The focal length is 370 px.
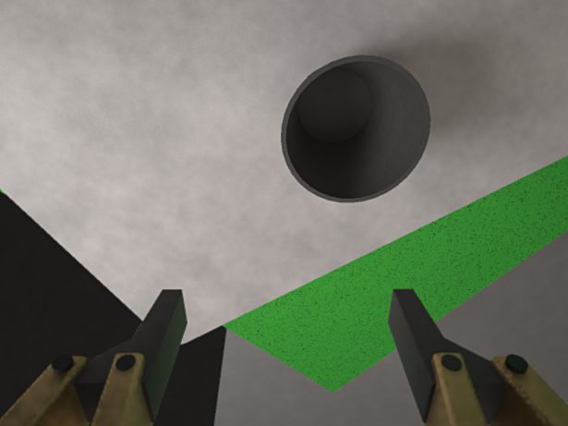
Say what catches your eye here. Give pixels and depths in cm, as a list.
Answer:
- cup (356, 128): 29.0 cm

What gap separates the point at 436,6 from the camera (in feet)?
0.840

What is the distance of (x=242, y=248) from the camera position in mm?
344

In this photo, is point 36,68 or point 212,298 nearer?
point 36,68

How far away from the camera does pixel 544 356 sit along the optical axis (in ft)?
4.810

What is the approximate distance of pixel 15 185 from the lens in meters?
0.306

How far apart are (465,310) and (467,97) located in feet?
4.100

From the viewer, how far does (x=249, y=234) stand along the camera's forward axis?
1.105 feet

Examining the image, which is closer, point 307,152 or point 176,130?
point 307,152

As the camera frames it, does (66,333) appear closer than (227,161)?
No

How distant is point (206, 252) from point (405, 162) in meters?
0.200

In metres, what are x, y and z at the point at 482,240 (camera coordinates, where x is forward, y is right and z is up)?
(0.350, 0.188, -0.026)

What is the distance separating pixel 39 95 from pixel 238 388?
4.783 feet

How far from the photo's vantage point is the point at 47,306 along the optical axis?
56.1cm

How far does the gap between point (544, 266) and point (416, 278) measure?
116.6 cm

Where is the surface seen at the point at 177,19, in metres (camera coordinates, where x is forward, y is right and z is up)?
(0.253, -0.073, 0.133)

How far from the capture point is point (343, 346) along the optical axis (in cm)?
41.1

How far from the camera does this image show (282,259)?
35.1 centimetres
